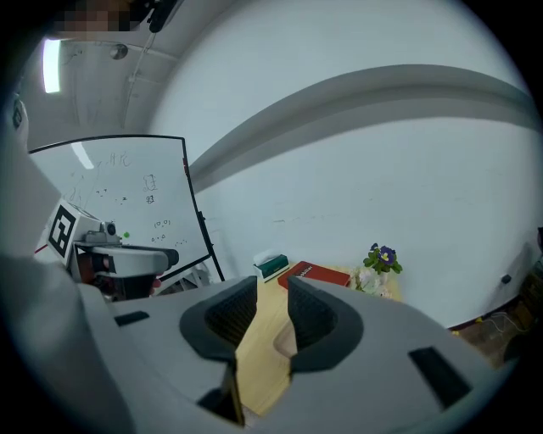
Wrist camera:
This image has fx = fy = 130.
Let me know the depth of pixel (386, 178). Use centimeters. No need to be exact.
I'd say 38cm.

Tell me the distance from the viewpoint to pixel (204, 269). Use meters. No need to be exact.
Estimated at 1.28m.

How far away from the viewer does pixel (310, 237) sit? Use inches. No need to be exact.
24in, roughly.

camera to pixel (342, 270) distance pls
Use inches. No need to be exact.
20in.

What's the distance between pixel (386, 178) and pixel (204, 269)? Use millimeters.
Best guess: 1672mm.

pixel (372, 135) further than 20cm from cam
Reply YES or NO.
YES

